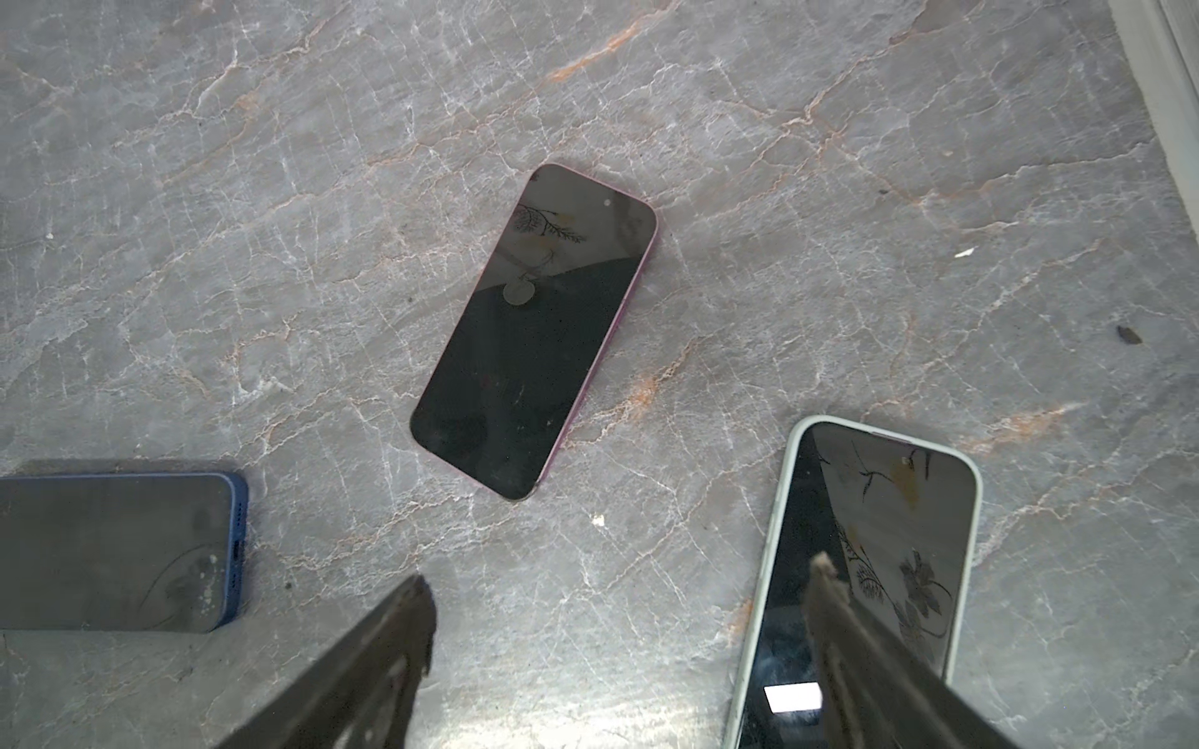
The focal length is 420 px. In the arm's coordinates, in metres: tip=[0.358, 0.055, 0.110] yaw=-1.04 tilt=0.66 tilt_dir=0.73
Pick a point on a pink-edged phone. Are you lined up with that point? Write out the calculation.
Pink-edged phone: at (534, 332)
Spot straight below the gripper: (643, 519)
Error right in the image ≈ -0.050 m
Error up in the image ≈ 0.080 m
Image right, in the arm's axes = (cos(yaw), sin(yaw)) = (cos(-1.04), sin(-1.04)) = (0.506, -0.862)
Image up, in the arm's axes = (-sin(yaw), cos(yaw)) = (0.862, 0.506)
Move = error right × image right + error up × image up = -0.050 × (0.506, -0.862) + 0.080 × (0.862, 0.506) = (0.044, 0.084) m
New position = tip + move = (0.358, 0.055) + (0.044, 0.084) = (0.402, 0.139) m
Distance to move = √(0.044² + 0.084²) = 0.095 m
Lined up (within 0.02 m)? 0.095 ≥ 0.02, so no
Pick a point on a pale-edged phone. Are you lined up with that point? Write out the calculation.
Pale-edged phone: at (907, 507)
Spot straight below the gripper: (643, 519)
Error right in the image ≈ 0.108 m
Error up in the image ≈ 0.008 m
Image right, in the arm's axes = (cos(yaw), sin(yaw)) = (cos(-1.04), sin(-1.04)) = (0.506, -0.862)
Image up, in the arm's axes = (-sin(yaw), cos(yaw)) = (0.862, 0.506)
Move = error right × image right + error up × image up = 0.108 × (0.506, -0.862) + 0.008 × (0.862, 0.506) = (0.062, -0.089) m
New position = tip + move = (0.358, 0.055) + (0.062, -0.089) = (0.420, -0.034) m
Distance to move = √(0.062² + (-0.089)²) = 0.108 m
Lined up (within 0.02 m)? 0.108 ≥ 0.02, so no
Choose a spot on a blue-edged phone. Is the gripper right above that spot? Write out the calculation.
Blue-edged phone: at (116, 550)
Spot straight below the gripper: (643, 519)
Error right in the image ≈ -0.263 m
Error up in the image ≈ -0.017 m
Image right, in the arm's axes = (cos(yaw), sin(yaw)) = (cos(-1.04), sin(-1.04)) = (0.506, -0.862)
Image up, in the arm's axes = (-sin(yaw), cos(yaw)) = (0.862, 0.506)
Move = error right × image right + error up × image up = -0.263 × (0.506, -0.862) + (-0.017) × (0.862, 0.506) = (-0.148, 0.218) m
New position = tip + move = (0.358, 0.055) + (-0.148, 0.218) = (0.210, 0.273) m
Distance to move = √((-0.148)² + 0.218²) = 0.263 m
Lined up (within 0.02 m)? 0.263 ≥ 0.02, so no
